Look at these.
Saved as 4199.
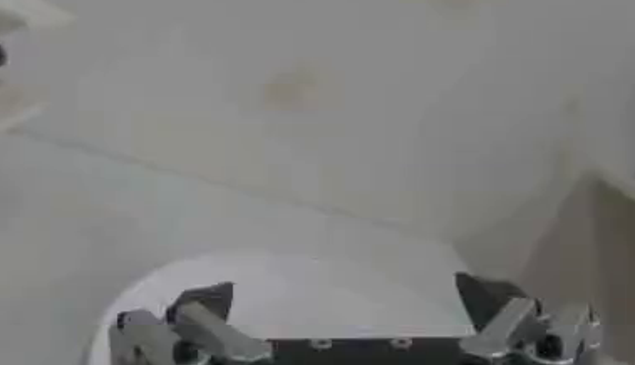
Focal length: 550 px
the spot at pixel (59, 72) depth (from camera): 25 in.
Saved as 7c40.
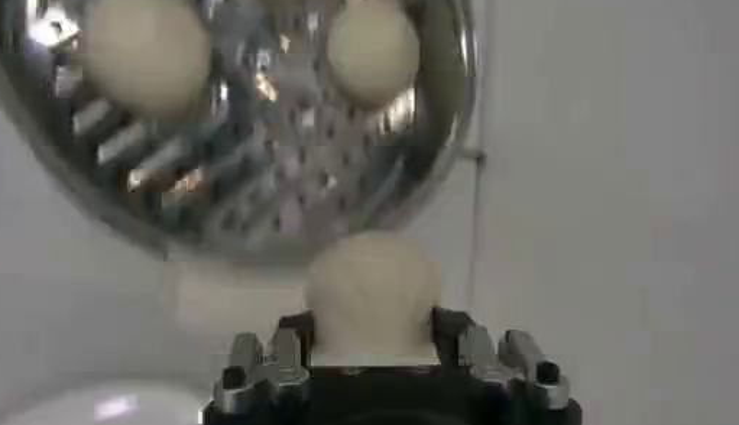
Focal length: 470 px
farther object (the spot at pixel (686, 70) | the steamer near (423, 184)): The spot at pixel (686, 70).
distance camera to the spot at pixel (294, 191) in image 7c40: 13 in.
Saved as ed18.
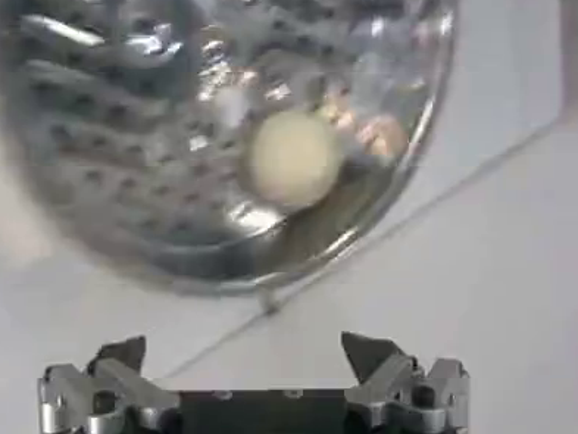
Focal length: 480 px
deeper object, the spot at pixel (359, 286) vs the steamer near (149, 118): The spot at pixel (359, 286).
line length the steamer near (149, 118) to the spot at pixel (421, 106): 7 in.
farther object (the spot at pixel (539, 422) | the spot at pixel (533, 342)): The spot at pixel (533, 342).
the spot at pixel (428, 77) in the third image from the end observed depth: 27 in.
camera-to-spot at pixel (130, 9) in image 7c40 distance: 10 in.
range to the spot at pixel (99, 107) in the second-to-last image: 11 in.
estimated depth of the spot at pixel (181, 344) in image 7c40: 17 in.
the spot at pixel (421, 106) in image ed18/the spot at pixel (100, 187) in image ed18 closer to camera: The spot at pixel (100, 187) in image ed18.
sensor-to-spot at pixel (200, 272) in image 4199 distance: 17 in.
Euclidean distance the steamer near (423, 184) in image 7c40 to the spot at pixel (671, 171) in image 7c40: 25 in.
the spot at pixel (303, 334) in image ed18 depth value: 23 in.
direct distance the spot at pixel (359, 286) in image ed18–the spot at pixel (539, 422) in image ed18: 10 in.
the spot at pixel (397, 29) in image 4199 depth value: 26 in.
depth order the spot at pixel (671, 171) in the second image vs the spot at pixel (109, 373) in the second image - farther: The spot at pixel (671, 171) in the second image.
